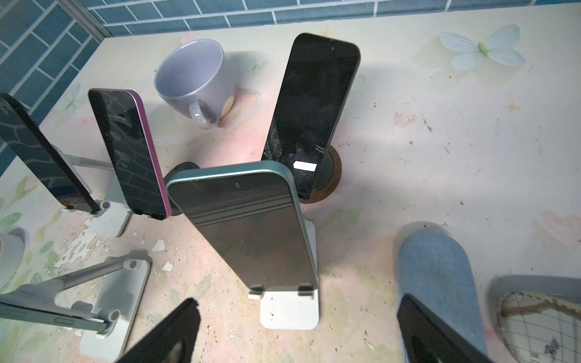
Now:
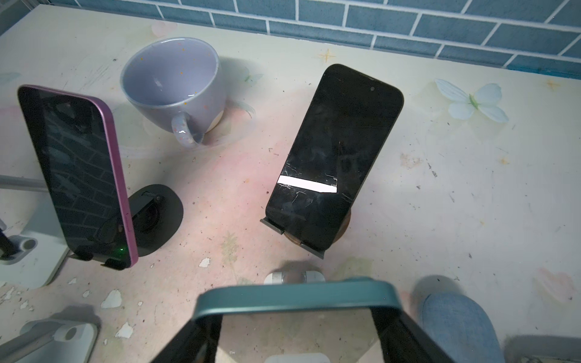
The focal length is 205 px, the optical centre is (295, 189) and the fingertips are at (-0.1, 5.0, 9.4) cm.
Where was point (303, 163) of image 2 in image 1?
[283, 123]
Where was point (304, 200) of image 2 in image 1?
[286, 155]
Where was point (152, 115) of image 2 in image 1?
[178, 106]
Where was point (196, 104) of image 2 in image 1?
[207, 91]
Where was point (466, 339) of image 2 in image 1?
[437, 269]
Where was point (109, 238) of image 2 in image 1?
[152, 196]
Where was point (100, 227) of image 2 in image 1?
[145, 187]
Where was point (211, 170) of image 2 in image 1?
[226, 147]
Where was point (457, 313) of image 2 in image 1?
[431, 248]
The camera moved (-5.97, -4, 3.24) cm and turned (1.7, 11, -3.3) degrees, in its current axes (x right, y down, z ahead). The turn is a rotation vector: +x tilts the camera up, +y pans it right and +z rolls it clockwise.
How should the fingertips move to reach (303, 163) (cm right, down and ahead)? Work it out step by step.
In image 1: (283, 123)
Lens distortion: small
Without the rotation = (283, 123) rotated by (-1.7, -11, 3.3) degrees = (247, 126)
Shift in x = 247 − 303 = -56 px
Pixels from centre = 247 − 295 = -48 px
Depth = (focal length × move right − pixels from centre × move ahead) / shift = (205 × (-5.97) − (-48) × 3.24) / (-56) = (-1223.85 − (-155.52)) / (-56) = -1068.33 / (-56) = 19.1 cm
Right of the camera = (x − centre x) × depth / focal length = (303 − 295) × 19.1 / 205 = 0.7 cm
Down from the camera = (y − centre y) × depth / focal length = (163 − 189) × 19.1 / 205 = -2.4 cm
From the fingertips = (right, down, depth) − fingertips = (0.7, -2.4, 19.1) − (-0.1, 5.0, 9.4) = (0.8, -7.4, 9.7) cm
Between the fingers? no
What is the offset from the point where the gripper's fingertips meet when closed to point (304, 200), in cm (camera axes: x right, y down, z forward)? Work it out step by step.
In image 1: (286, 155)
Lens distortion: small
Without the rotation = (286, 155) rotated by (-1.7, -11, 3.3) degrees = (248, 159)
Shift in x = 248 − 304 = -56 px
Pixels from centre = 248 − 295 = -47 px
Depth = (focal length × move right − pixels from centre × move ahead) / shift = (205 × (-5.97) − (-47) × 3.24) / (-56) = (-1223.85 − (-152.28)) / (-56) = -1071.57 / (-56) = 19.1 cm
Right of the camera = (x − centre x) × depth / focal length = (304 − 295) × 19.1 / 205 = 0.8 cm
Down from the camera = (y − centre y) × depth / focal length = (200 − 189) × 19.1 / 205 = 1.0 cm
From the fingertips = (right, down, depth) − fingertips = (0.8, 1.0, 19.1) − (-0.1, 5.0, 9.4) = (0.9, -4.0, 9.7) cm
Between the fingers? no
